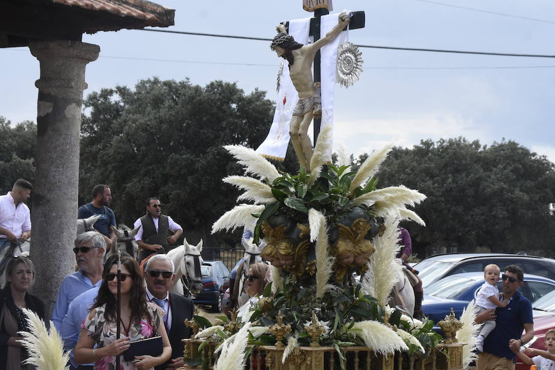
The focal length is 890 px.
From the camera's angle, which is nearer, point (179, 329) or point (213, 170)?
point (179, 329)

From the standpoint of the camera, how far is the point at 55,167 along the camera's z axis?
9.12 m

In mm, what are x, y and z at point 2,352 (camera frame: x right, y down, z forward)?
(-2242, 1372, 7346)

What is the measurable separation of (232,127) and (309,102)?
1285 inches

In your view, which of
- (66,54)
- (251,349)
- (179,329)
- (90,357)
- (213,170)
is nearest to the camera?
(251,349)

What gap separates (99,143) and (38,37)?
125ft

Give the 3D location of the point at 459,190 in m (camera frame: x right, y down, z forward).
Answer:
(10.87, 0.32, 52.81)

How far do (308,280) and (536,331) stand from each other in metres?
8.98

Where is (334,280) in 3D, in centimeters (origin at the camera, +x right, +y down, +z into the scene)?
(30, 50, 467)

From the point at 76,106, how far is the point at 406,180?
44981 mm

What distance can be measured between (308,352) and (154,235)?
29.2 ft

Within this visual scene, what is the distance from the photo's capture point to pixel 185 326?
7.01 meters

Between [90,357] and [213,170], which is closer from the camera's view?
[90,357]

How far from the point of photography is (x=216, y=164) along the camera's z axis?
41.5m

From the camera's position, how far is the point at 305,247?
15.0 ft

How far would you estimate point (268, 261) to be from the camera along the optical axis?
4.69m

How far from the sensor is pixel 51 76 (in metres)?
9.11

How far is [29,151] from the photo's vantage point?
2454 inches

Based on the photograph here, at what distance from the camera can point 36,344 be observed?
4450 millimetres

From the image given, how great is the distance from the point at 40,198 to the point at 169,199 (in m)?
32.8

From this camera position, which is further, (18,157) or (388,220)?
(18,157)

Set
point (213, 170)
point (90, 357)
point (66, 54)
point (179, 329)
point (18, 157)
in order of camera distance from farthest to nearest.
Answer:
point (18, 157) → point (213, 170) → point (66, 54) → point (179, 329) → point (90, 357)

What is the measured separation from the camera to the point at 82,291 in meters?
7.24
